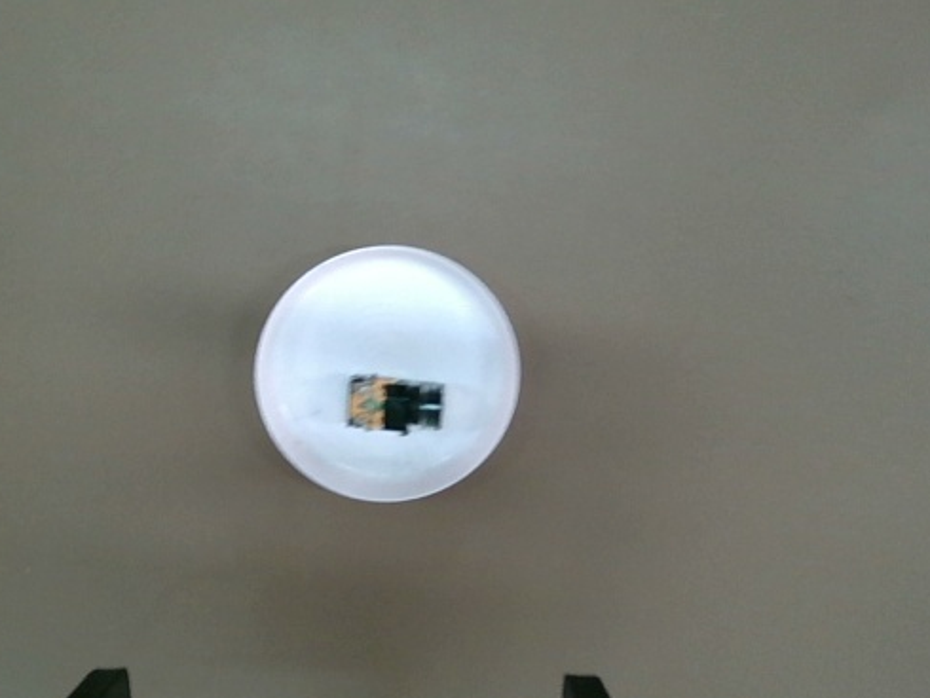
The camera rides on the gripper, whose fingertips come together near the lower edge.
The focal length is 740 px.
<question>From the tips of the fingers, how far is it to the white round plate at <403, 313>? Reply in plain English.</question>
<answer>The gap from the gripper tips to the white round plate at <403, 313> is around 38.2 cm.</answer>
